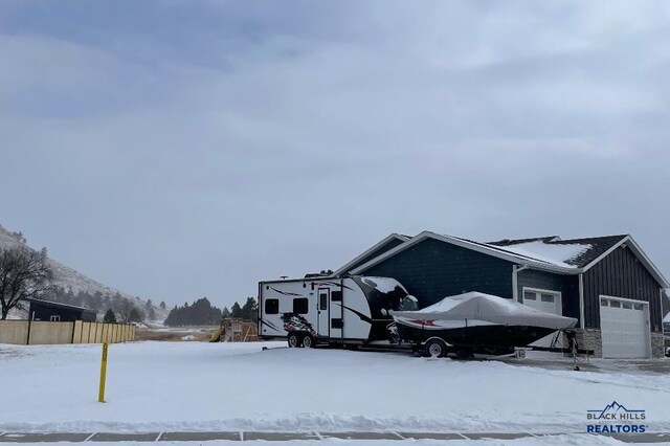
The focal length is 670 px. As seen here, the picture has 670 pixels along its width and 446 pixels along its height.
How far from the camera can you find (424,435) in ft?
32.3

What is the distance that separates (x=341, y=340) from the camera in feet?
83.5

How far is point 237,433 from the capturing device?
9.62 m

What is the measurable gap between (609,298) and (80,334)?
34517 mm

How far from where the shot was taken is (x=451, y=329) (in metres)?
21.5

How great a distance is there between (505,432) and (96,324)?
143 ft

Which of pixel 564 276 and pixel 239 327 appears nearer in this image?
pixel 564 276

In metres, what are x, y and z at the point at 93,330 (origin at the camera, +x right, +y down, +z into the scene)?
(-17.23, 7.66, 47.91)

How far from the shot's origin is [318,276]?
1101 inches

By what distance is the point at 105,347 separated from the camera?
12.9m

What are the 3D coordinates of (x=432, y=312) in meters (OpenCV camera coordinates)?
(3.14, 2.87, 21.52)

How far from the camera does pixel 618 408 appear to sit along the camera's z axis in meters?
12.5

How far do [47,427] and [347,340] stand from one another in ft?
53.4

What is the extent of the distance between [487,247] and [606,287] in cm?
649

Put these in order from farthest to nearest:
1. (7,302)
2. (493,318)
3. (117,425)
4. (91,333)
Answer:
(7,302) → (91,333) → (493,318) → (117,425)

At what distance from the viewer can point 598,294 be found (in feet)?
89.0

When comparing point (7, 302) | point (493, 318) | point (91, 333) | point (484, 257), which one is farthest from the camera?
point (7, 302)

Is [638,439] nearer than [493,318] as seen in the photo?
Yes

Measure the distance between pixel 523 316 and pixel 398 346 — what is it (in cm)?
582

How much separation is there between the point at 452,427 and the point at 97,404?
20.6ft

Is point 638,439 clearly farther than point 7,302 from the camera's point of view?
No

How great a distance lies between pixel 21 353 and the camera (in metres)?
31.5

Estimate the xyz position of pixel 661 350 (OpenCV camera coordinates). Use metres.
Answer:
(14.94, 5.83, 30.75)
